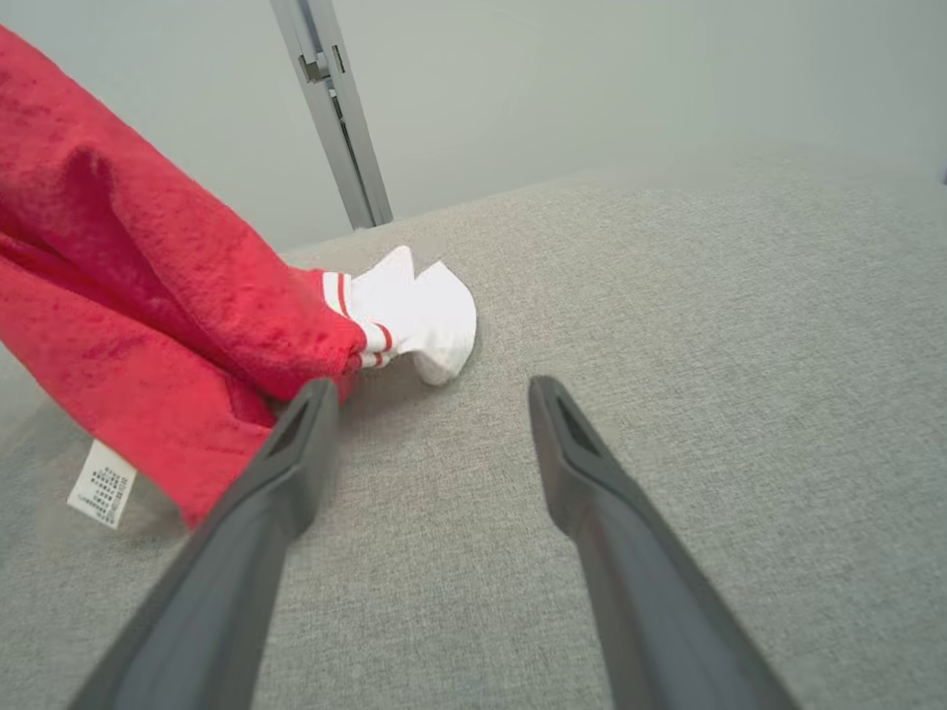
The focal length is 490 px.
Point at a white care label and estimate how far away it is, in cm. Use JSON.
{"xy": [105, 484], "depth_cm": 20.5}
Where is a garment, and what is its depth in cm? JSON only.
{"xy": [162, 323], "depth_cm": 21.6}
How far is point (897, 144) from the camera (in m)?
0.75
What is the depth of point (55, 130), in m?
0.18
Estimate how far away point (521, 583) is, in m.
0.17
